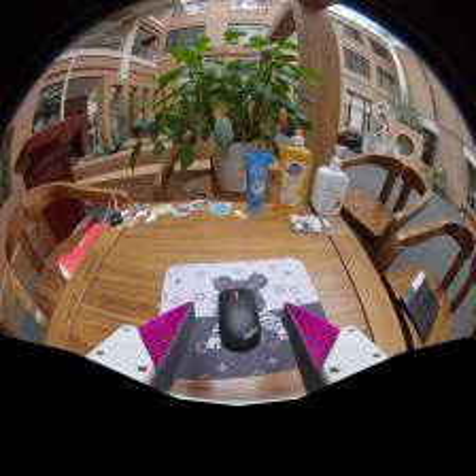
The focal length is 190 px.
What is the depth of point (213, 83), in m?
0.594
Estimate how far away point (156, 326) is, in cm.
10.9
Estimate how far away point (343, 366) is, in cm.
6.1
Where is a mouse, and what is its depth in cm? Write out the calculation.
Pixel: (239, 317)
Endpoints: (219, 320), (258, 320)
Apparent span = 258 - 219 = 39 px
Actual span ≈ 5.0 cm
Distance from the camera = focal length × actual span / apparent span = 190 × 5.0 / 39 = 24.4 cm
